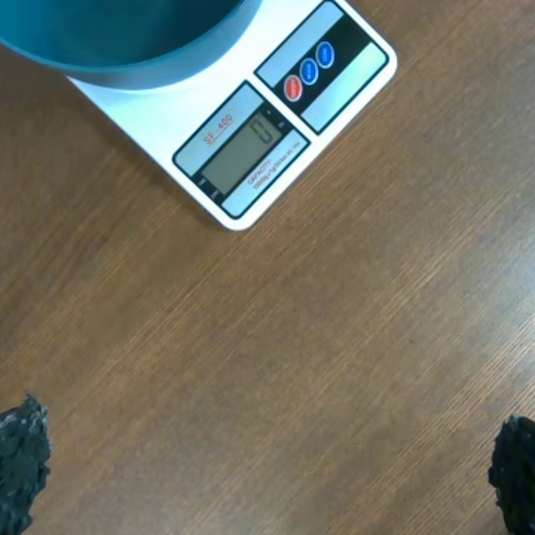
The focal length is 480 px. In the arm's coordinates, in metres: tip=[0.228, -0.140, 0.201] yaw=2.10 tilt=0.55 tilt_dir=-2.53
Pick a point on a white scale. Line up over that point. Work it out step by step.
White scale: pixel (237, 127)
Spot straight below the gripper: (292, 351)
Gap right in the image ~ -0.035 m
Gap up in the image ~ 0.136 m
Image right, in the arm's axes = (cos(yaw), sin(yaw)) = (cos(2.10), sin(2.10)) = (-0.505, 0.863)
Image up, in the arm's axes = (-sin(yaw), cos(yaw)) = (-0.863, -0.505)
Move = gap right * image right + gap up * image up = -0.035 * (-0.505, 0.863) + 0.136 * (-0.863, -0.505) = (-0.100, -0.099) m
Goal = tip + move = (0.228, -0.140) + (-0.100, -0.099) = (0.128, -0.239) m
Distance to move = sqrt((-0.100)**2 + (-0.099)**2) = 0.141 m
Already lined up (within 0.02 m)? 0.141 >= 0.02, so no
